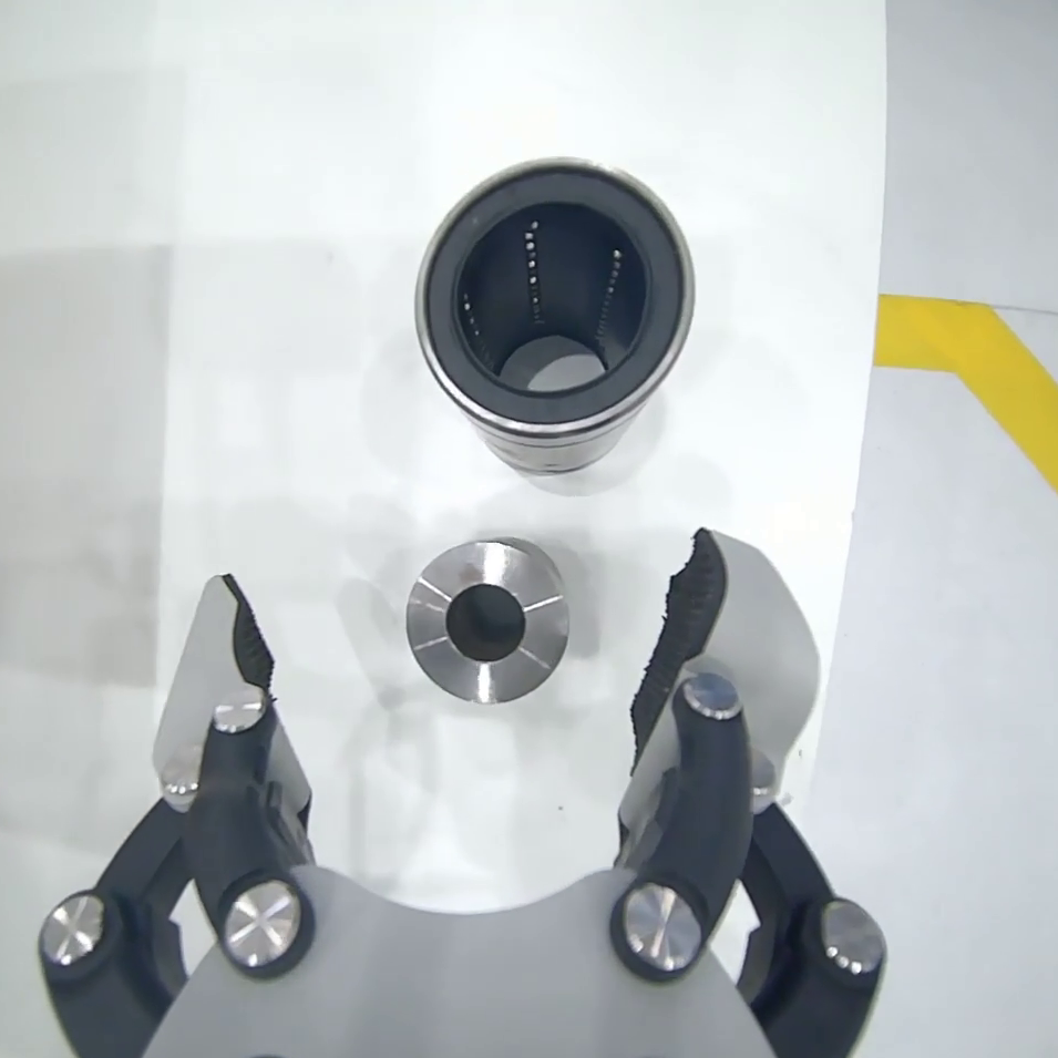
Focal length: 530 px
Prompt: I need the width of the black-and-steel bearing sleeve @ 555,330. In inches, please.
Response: approximately 2.0 in

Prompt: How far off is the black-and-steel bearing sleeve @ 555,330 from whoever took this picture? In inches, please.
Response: approximately 6.2 in

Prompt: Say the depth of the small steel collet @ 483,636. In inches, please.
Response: approximately 4.9 in

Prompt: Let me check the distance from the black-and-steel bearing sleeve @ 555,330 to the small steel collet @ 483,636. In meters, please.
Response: approximately 0.095 m

